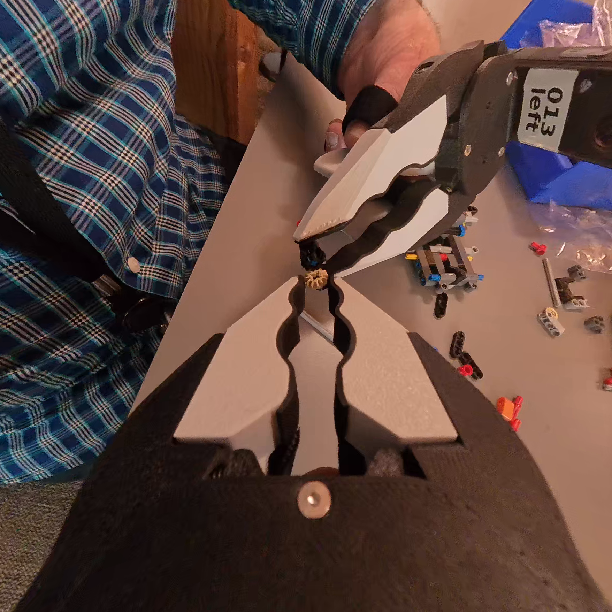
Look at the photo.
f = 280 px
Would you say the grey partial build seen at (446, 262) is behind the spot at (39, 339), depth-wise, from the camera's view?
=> Yes.
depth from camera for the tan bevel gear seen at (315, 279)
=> About 14.4 centimeters.
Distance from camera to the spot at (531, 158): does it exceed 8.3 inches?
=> Yes.
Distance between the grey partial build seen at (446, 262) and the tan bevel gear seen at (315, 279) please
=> About 15.8 centimeters.
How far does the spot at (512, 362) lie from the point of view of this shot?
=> About 22.7 centimeters.
